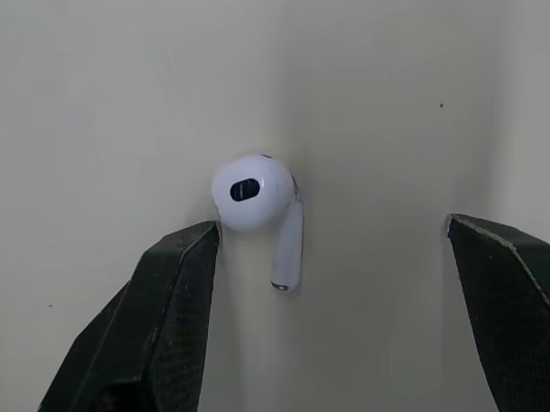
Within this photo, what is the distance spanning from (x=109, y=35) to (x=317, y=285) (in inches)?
2.83

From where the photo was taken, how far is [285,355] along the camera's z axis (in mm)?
112

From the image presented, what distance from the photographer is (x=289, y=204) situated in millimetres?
102

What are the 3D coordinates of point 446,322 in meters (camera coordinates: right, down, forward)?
(0.041, 0.028, 0.109)

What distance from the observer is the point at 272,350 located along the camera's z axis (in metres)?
0.11

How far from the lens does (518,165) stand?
0.335ft

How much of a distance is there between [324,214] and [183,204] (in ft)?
0.10

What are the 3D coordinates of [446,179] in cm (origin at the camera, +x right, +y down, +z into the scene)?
(3.9, -0.6, 10.3)

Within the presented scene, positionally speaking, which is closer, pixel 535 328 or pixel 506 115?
pixel 535 328

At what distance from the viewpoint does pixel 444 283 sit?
0.11 metres

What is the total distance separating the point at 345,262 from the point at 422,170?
0.03m

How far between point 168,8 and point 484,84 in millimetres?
70

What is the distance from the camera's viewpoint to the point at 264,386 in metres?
0.11

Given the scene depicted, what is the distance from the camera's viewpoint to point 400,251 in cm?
10.6

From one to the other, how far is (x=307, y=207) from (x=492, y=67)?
2.00 inches

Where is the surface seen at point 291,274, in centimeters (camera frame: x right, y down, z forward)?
(0.4, 1.5, 10.6)

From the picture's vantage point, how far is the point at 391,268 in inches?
4.23

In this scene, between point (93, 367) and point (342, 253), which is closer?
point (93, 367)

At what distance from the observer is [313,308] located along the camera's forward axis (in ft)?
0.36

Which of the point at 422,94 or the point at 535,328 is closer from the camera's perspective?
the point at 535,328

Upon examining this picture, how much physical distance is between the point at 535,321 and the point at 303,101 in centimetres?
6.1
